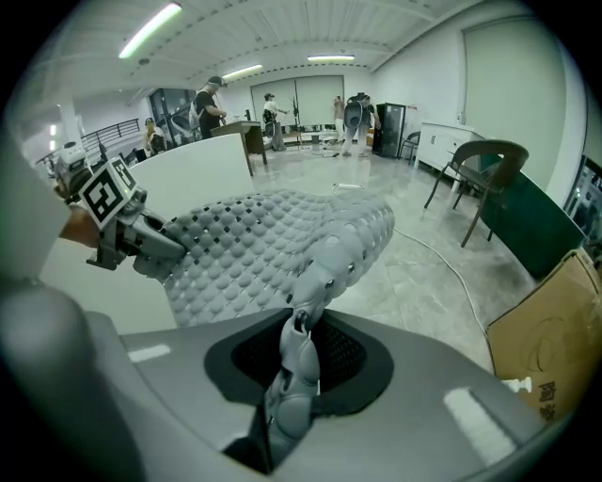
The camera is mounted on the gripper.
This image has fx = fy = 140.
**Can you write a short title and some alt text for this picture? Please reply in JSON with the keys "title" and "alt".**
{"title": "Gripper's View of a Busy Workspace", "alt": "Fisheye view from a gripper of a grey, bumpy, quilted-looking object, with a chair, a cardboard box and several people in a bright room beyond."}

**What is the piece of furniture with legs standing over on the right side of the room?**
It's a chair with a dark seat and back.

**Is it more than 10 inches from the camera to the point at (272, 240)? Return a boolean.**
False

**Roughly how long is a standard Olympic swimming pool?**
An Olympic swimming pool is 50 metres long.

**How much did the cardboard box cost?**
Can't tell from the photo.

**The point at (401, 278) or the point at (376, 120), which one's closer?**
The point at (401, 278)

